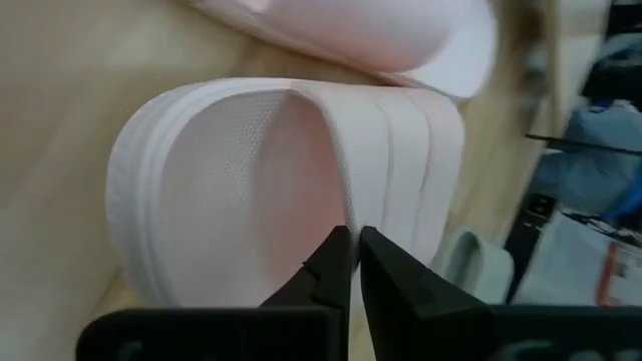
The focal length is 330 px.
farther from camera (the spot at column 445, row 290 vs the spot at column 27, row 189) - The spot at column 27, row 189.
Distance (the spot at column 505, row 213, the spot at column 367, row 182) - 523 millimeters.
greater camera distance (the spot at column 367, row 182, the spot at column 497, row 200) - The spot at column 497, row 200.
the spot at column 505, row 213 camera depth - 545 millimeters.
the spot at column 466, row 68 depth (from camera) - 224 millimeters.
